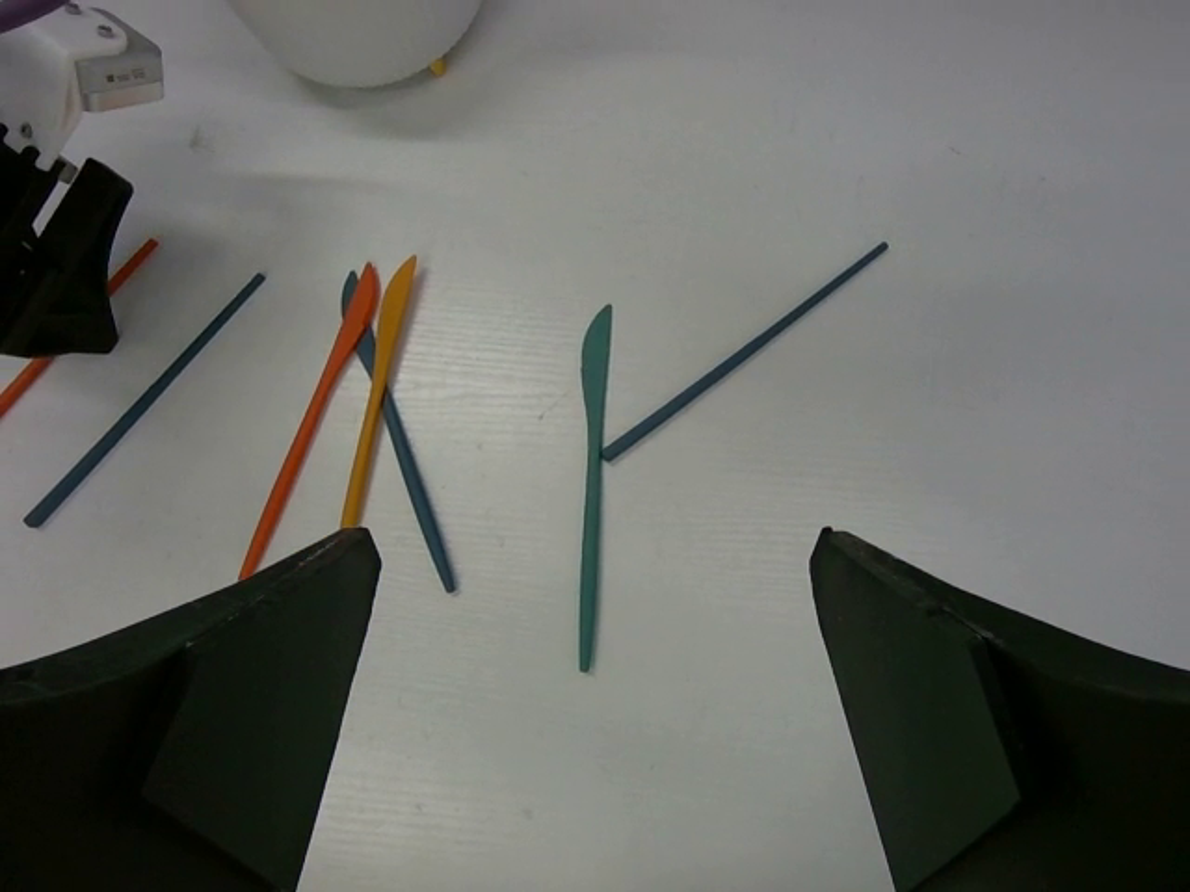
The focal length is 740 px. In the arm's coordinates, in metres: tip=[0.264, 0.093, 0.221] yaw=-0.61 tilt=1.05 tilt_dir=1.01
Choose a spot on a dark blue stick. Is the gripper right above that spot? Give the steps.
Dark blue stick: at (744, 350)
Spot straight below the gripper: (632, 570)
Error right in the picture ≈ 0.059 m
Error up in the picture ≈ 0.112 m
Picture right, in the arm's axes = (cos(yaw), sin(yaw)) = (cos(-0.61), sin(-0.61)) = (0.820, -0.573)
Picture up, in the arm's axes = (-sin(yaw), cos(yaw)) = (0.573, 0.820)
Move = error right × picture right + error up × picture up = 0.059 × (0.820, -0.573) + 0.112 × (0.573, 0.820) = (0.113, 0.058) m
New position = tip + move = (0.264, 0.093) + (0.113, 0.058) = (0.377, 0.151) m
Distance to move = √(0.113² + 0.058²) = 0.127 m
Lined up (within 0.02 m)? 0.127 ≥ 0.02, so no
